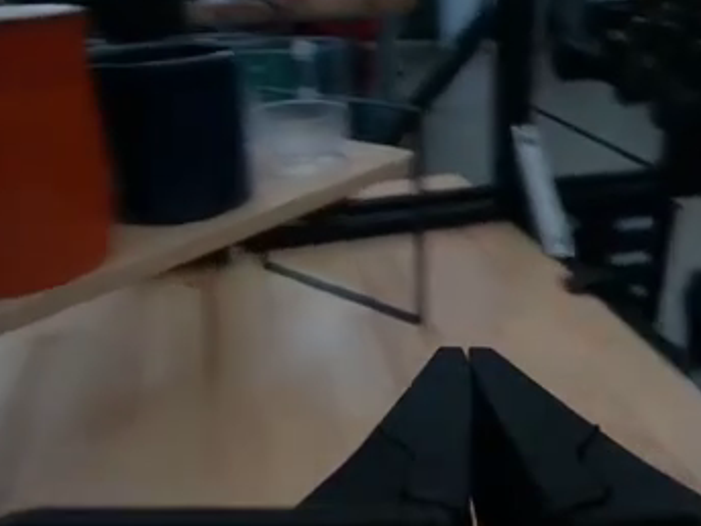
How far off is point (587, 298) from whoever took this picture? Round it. 57 cm
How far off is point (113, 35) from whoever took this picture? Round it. 56 cm
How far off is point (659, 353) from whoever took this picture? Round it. 48 cm
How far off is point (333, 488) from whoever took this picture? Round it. 6 cm
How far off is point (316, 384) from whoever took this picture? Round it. 48 cm
